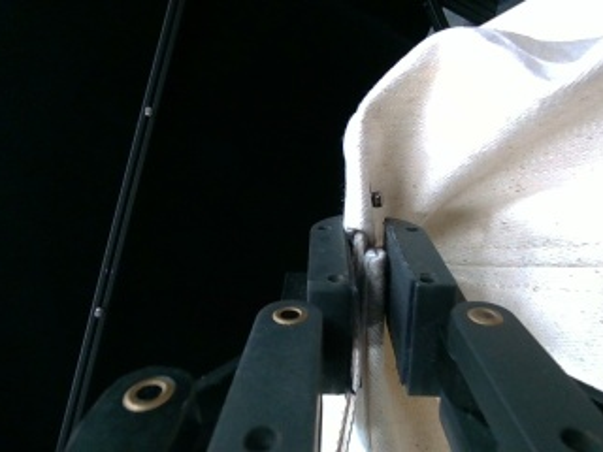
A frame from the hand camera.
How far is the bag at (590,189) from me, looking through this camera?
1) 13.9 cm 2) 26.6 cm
1
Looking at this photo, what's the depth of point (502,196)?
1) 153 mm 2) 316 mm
1
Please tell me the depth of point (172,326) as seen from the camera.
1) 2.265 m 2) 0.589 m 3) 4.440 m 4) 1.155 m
4
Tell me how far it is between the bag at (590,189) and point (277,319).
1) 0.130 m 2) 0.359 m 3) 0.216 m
1
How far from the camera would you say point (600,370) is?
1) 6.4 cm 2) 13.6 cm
2
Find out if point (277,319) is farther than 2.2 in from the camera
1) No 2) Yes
2
